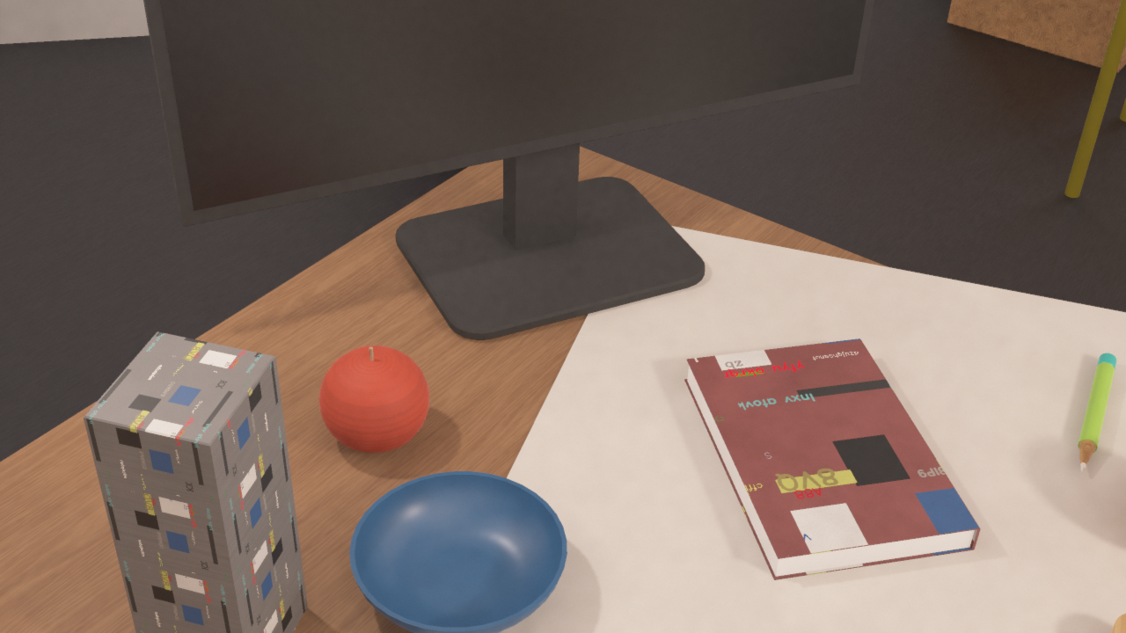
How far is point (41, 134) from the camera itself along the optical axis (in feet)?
9.072

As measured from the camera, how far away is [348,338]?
3.394 ft

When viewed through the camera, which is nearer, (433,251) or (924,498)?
(924,498)

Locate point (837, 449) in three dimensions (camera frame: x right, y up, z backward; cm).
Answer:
(18.4, -9.0, -91.8)

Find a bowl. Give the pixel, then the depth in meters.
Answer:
(458, 553), 0.855 meters

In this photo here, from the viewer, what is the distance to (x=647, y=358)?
1022mm

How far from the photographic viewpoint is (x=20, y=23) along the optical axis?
3063mm

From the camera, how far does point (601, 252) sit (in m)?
1.114

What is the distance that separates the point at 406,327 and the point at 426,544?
233mm

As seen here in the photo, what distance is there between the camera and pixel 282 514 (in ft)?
2.484

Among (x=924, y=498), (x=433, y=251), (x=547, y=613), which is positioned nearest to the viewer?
(x=547, y=613)

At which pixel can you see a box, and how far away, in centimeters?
[200, 490], 67.3 centimeters

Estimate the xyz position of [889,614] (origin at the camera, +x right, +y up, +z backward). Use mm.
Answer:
(199, -182, -830)

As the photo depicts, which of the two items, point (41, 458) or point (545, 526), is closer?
point (545, 526)

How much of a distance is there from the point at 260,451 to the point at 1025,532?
0.497 meters

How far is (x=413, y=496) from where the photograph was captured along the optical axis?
0.865 meters

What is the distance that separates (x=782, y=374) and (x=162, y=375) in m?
0.462

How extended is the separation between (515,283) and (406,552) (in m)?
0.290

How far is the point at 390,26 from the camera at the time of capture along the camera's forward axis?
0.939 m
